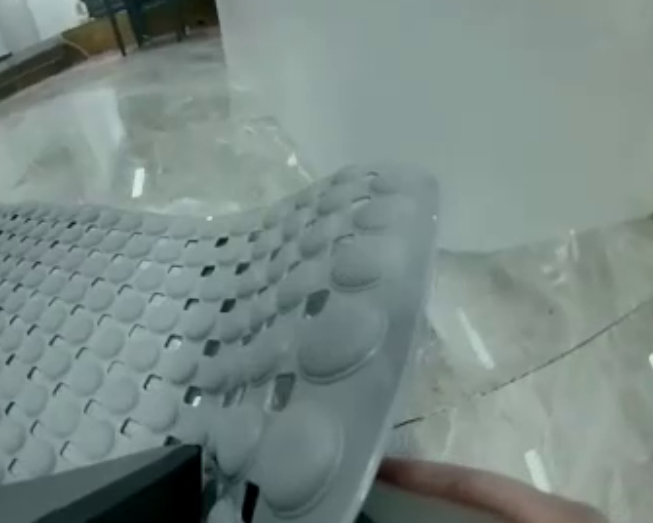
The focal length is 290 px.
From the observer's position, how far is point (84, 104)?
22.18 inches

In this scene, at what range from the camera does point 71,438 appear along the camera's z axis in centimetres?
9.4

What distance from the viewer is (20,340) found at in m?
0.125

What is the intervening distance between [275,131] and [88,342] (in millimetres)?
331

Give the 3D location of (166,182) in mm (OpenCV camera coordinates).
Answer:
(-161, -89, 278)

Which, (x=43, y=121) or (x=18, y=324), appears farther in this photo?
(x=43, y=121)

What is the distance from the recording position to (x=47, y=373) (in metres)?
0.109

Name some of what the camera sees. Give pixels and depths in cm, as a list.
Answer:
- mat (135, 324): 14.2 cm

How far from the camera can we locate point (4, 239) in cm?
19.3

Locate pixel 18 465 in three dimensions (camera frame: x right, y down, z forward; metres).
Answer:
(-0.154, 0.109, 0.075)

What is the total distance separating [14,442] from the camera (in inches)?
3.16

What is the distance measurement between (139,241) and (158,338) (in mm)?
109

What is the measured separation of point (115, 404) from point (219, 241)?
5.05 inches

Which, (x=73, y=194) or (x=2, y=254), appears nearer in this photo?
(x=2, y=254)

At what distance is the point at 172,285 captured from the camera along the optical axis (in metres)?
0.164

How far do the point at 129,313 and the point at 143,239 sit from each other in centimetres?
8.7

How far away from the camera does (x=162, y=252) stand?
200mm

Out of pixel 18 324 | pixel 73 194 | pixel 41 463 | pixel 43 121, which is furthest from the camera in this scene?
pixel 43 121
